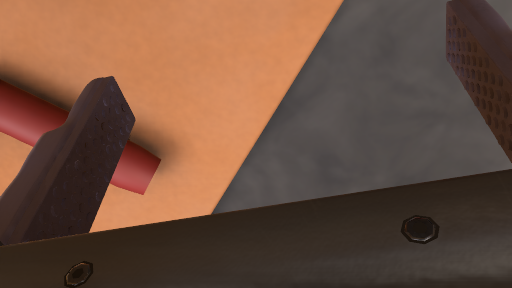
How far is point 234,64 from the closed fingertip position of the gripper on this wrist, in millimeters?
93

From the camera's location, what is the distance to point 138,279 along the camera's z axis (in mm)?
64

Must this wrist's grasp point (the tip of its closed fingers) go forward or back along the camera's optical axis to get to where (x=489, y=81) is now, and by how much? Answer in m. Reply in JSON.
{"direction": "back", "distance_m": 0.043}

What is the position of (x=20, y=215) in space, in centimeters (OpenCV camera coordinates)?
(-5.6, 1.7, 10.4)

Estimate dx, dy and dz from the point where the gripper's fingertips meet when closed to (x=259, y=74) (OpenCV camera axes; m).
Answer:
(-0.004, -0.012, 0.092)

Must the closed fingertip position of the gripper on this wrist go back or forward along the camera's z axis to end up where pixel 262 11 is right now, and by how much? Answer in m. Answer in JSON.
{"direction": "forward", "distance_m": 0.073}

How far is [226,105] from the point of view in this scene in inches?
10.00

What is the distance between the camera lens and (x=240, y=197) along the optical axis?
30.2 centimetres

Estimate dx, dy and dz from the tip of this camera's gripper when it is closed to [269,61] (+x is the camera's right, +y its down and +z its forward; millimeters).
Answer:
(1, -18, 87)

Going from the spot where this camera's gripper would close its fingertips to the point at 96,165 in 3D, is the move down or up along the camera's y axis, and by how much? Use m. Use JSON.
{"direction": "down", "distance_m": 0.033}

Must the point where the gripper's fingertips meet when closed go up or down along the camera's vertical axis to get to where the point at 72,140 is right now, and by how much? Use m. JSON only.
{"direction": "down", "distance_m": 0.025}

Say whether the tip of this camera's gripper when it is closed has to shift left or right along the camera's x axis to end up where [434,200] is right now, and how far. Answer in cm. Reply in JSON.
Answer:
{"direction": "right", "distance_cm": 1.8}

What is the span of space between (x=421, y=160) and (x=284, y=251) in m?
0.23

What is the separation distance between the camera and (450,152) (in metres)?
0.27

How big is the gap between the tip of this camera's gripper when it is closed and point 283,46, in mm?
86

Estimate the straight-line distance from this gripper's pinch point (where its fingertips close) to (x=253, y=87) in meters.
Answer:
0.10

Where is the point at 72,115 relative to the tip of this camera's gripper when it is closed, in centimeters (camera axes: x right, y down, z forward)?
(-6.4, 1.8, -1.3)

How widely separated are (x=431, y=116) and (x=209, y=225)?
220 millimetres

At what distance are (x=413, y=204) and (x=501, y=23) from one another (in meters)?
0.08

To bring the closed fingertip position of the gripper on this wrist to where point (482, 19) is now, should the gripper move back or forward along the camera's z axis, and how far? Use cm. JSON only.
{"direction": "back", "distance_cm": 3.1}
